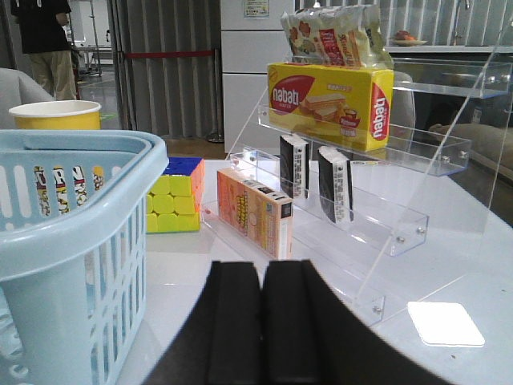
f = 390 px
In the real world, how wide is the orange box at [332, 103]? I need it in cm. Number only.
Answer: 9.2
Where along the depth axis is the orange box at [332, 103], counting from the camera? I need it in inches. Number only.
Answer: 19.1
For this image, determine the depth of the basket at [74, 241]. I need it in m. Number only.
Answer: 0.198
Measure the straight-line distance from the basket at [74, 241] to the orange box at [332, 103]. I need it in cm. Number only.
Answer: 36.5
